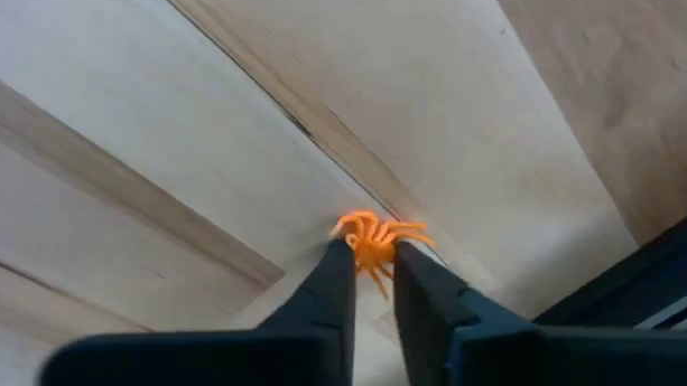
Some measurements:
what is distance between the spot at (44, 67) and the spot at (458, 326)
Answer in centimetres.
Around 8.2 centimetres.
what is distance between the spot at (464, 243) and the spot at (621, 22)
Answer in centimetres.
Around 5.9 centimetres.
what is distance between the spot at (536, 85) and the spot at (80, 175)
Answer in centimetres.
Around 9.5 centimetres.
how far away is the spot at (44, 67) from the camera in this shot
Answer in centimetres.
It's about 6.1 centimetres away.
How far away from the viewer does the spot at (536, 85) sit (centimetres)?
Somewhere near 7.9 centimetres.
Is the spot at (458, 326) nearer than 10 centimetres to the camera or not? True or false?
true
